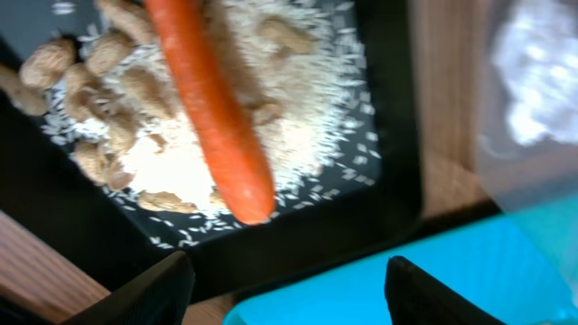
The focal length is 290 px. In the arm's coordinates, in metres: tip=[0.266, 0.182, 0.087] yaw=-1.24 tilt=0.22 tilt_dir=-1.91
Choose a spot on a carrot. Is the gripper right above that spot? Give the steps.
Carrot: pixel (236, 158)
Going straight down, the gripper lands at: (267, 164)
Gap right in the image ≈ -0.015 m
Gap up in the image ≈ 0.007 m
Image right, in the arm's axes = (cos(yaw), sin(yaw)) = (cos(-1.24), sin(-1.24)) = (0.325, -0.946)
Image up, in the arm's axes = (-sin(yaw), cos(yaw)) = (0.946, 0.325)
Move = gap right × image right + gap up × image up = -0.015 × (0.325, -0.946) + 0.007 × (0.946, 0.325) = (0.002, 0.016) m
Target = tip + move = (0.266, 0.182) + (0.002, 0.016) = (0.268, 0.198) m
Length of the move = √(0.002² + 0.016²) = 0.016 m
Lined up (within 0.02 m)? 0.016 < 0.02, so yes
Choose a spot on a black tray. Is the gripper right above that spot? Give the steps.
Black tray: pixel (269, 254)
Going straight down, the gripper lands at: (267, 164)
Gap right in the image ≈ -0.001 m
Gap up in the image ≈ -0.078 m
Image right, in the arm's axes = (cos(yaw), sin(yaw)) = (cos(-1.24), sin(-1.24)) = (0.325, -0.946)
Image up, in the arm's axes = (-sin(yaw), cos(yaw)) = (0.946, 0.325)
Move = gap right × image right + gap up × image up = -0.001 × (0.325, -0.946) + (-0.078) × (0.946, 0.325) = (-0.074, -0.024) m
Target = tip + move = (0.266, 0.182) + (-0.074, -0.024) = (0.192, 0.158) m
Length of the move = √((-0.074)² + (-0.024)²) = 0.078 m
Lined up (within 0.02 m)? 0.078 ≥ 0.02, so no
